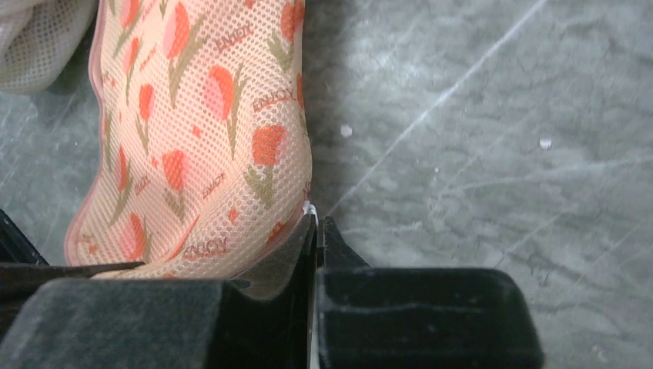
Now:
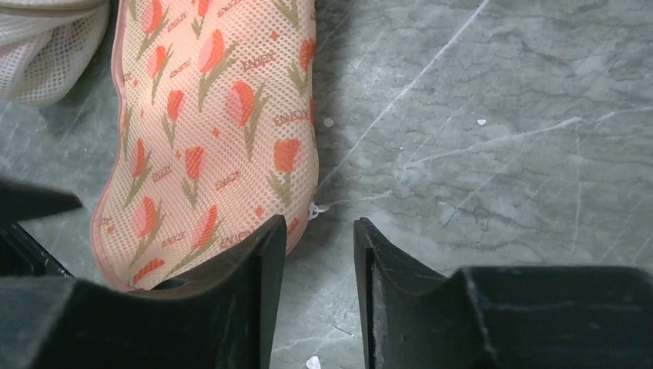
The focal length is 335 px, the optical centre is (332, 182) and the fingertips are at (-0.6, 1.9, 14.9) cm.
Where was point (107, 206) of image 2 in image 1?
[88, 223]
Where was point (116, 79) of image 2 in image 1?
[94, 81]
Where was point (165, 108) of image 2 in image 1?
[138, 107]
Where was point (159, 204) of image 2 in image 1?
[143, 221]
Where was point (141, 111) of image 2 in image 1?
[119, 113]
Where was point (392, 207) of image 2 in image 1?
[421, 243]
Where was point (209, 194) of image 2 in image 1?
[197, 205]
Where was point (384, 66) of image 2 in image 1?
[418, 64]
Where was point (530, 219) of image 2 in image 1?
[607, 278]
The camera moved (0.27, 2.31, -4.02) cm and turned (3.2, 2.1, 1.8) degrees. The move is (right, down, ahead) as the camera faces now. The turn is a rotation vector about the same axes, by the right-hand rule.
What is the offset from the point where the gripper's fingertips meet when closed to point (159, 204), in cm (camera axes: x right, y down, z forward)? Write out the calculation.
Match in image 1: (143, 221)
Lens distortion: small
Without the rotation = (143, 221) rotated by (-3.2, -2.1, -1.8) degrees = (126, 247)
Disparity in y = 247 − 204 = 43 px
Pixels from centre = 247 − 182 = 65 px
Depth = (focal length × move down − pixels from centre × move ahead) / disparity = (335 × 2.31 − 65 × (-4.02)) / 43 = (773.85 − (-261.3)) / 43 = 1035.15 / 43 = 24.1 cm
Right of the camera = (x − centre x) × depth / focal length = (159 − 332) × 24.1 / 335 = -12.4 cm
Down from the camera = (y − centre y) × depth / focal length = (204 − 182) × 24.1 / 335 = 1.6 cm
Offset = (right, down, depth) − fingertips = (-12.4, 1.6, 24.1) − (-0.6, 1.9, 14.9) = (-11.8, -0.3, 9.2) cm
Between the fingers? no
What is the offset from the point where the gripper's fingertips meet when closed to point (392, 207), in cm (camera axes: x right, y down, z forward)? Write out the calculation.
Match in image 1: (421, 243)
Lens distortion: small
Without the rotation = (421, 243) rotated by (-3.2, -2.1, -1.8) degrees = (411, 259)
Disparity in y = 259 − 207 = 52 px
Pixels from centre = 259 − 182 = 77 px
Depth = (focal length × move down − pixels from centre × move ahead) / disparity = (335 × 2.31 − 77 × (-4.02)) / 52 = (773.85 − (-309.54)) / 52 = 1083.39 / 52 = 20.8 cm
Right of the camera = (x − centre x) × depth / focal length = (392 − 332) × 20.8 / 335 = 3.7 cm
Down from the camera = (y − centre y) × depth / focal length = (207 − 182) × 20.8 / 335 = 1.6 cm
Offset = (right, down, depth) − fingertips = (3.7, 1.6, 20.8) − (-0.6, 1.9, 14.9) = (4.3, -0.3, 5.9) cm
Between the fingers? no
